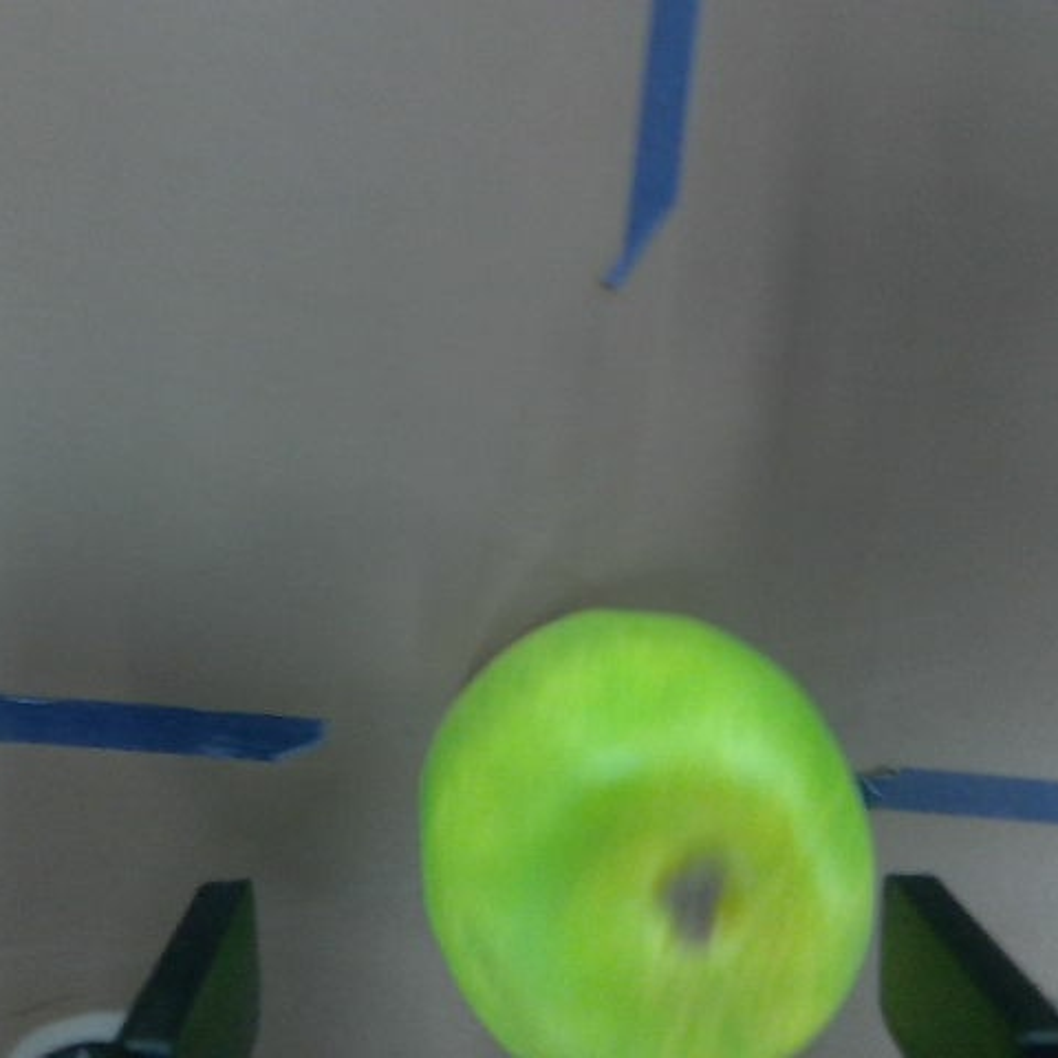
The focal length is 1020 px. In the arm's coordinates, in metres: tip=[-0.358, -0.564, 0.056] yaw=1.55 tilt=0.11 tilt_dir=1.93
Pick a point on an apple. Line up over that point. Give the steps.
Apple: pixel (649, 880)
Where the gripper would land: (543, 854)
Offset right in the picture ≈ 0.018 m
Offset up in the picture ≈ -0.005 m
Picture right, in the arm's axes = (cos(yaw), sin(yaw)) = (cos(1.55), sin(1.55)) = (0.021, 1.000)
Picture up, in the arm's axes = (-sin(yaw), cos(yaw)) = (-1.000, 0.021)
Move = offset right × picture right + offset up × picture up = 0.018 × (0.021, 1.000) + (-0.005) × (-1.000, 0.021) = (0.005, 0.018) m
Goal = tip + move = (-0.358, -0.564) + (0.005, 0.018) = (-0.353, -0.546) m
Length of the move = √(0.005² + 0.018²) = 0.019 m
Lined up already (within 0.02 m)? 0.019 < 0.02, so yes
